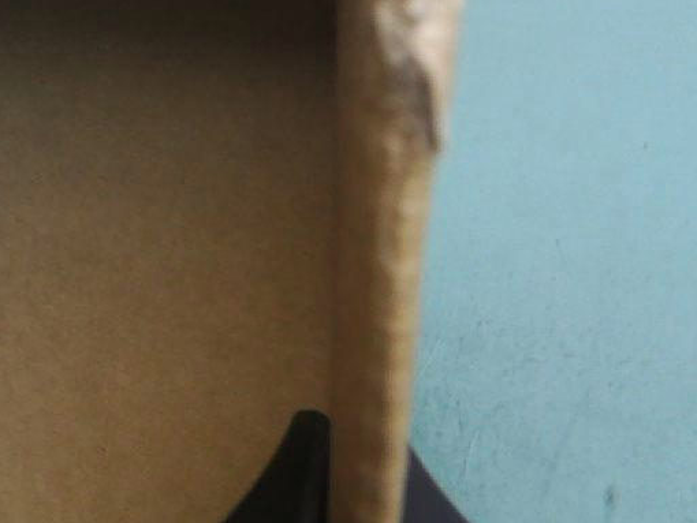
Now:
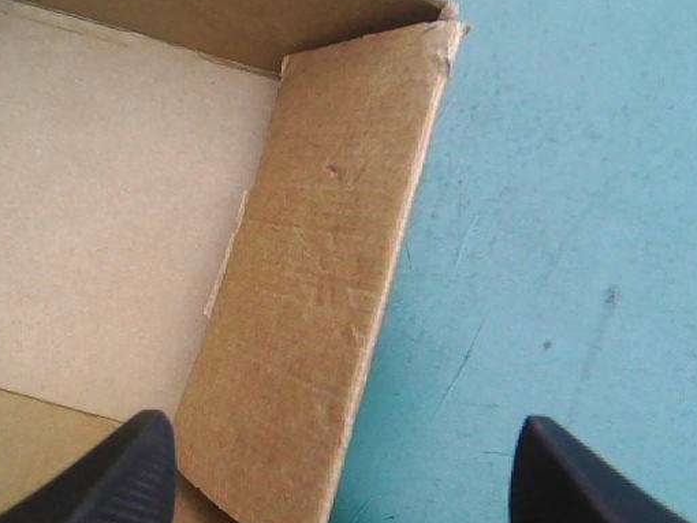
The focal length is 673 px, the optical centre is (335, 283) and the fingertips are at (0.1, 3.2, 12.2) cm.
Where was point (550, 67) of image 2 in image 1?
[519, 301]
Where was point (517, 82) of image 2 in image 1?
[494, 316]
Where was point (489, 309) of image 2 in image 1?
[501, 517]
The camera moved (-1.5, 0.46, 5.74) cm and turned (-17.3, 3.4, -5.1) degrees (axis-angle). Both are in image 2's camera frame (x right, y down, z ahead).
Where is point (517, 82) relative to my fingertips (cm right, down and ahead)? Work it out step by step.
Same point in image 1: (494, 316)
Lens distortion: small
With the camera's turn undone = (494, 316) rotated by (17.3, -3.4, 5.1) degrees = (462, 123)
Disparity in x = 462 - 517 = -55 px
Pixels from centre = 462 - 335 = 127 px
Depth = (focal length * move right - pixels from centre * move ahead) / disparity = (673 * (-1.5) - 127 * 5.74) / (-55) = (-1009.5 - 728.98) / (-55) = -1738.48 / (-55) = 31.6 cm
Right of the camera = (x - centre x) * depth / focal length = (517 - 335) * 31.6 / 673 = 8.5 cm
Down from the camera = (y - centre y) * depth / focal length = (82 - 283) * 31.6 / 673 = -9.4 cm
Offset = (right, down, depth) - fingertips = (8.5, -9.4, 31.6) - (0.1, 3.2, 12.2) = (8.4, -12.6, 19.4) cm
Would the fingertips close on that exact spot? no
